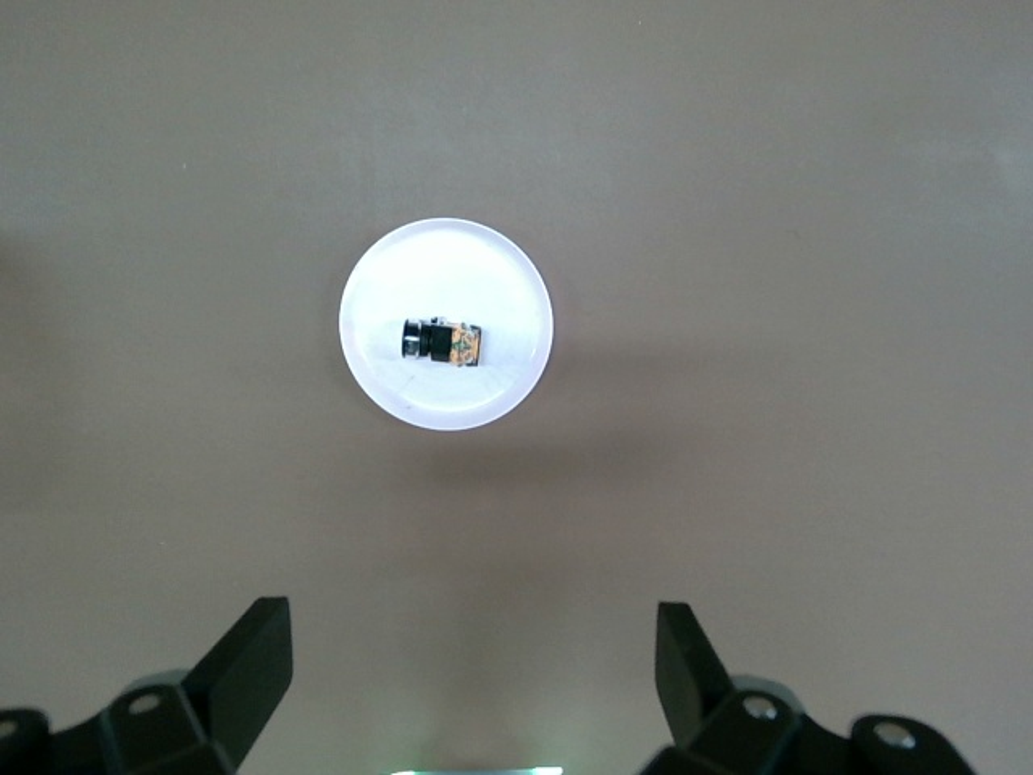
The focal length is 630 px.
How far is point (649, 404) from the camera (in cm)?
58.4
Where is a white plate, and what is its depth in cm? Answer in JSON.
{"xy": [454, 270], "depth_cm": 54.6}
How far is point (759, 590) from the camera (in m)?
0.627
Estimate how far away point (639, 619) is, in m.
0.630
